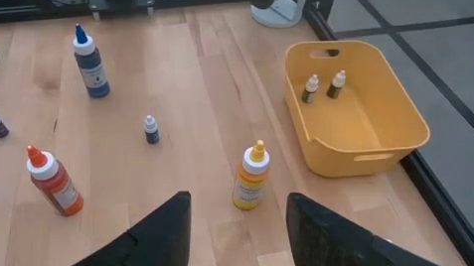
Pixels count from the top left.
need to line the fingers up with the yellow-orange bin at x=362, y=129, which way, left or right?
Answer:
Right.
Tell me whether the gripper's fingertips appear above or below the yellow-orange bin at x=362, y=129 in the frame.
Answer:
Below.
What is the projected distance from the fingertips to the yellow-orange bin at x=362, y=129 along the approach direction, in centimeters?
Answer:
37.3 cm.
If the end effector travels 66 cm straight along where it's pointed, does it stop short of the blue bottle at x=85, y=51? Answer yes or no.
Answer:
No.
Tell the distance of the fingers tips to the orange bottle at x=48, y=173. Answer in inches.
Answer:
11.0 in.
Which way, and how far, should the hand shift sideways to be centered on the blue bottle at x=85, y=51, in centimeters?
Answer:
18.4 cm left.
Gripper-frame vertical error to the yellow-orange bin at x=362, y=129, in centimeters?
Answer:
7.7 cm down.
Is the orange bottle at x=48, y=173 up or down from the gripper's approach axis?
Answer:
Down.
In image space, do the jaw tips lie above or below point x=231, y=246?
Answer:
Above.
